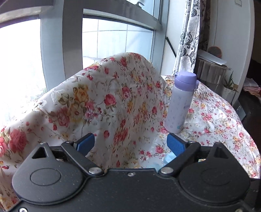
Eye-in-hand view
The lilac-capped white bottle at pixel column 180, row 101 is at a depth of thirty-one centimetres.
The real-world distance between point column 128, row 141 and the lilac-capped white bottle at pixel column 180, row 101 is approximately seventeen centimetres.
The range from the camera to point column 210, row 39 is eighty-seven centimetres.
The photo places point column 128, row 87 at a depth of twenty-seven centimetres.
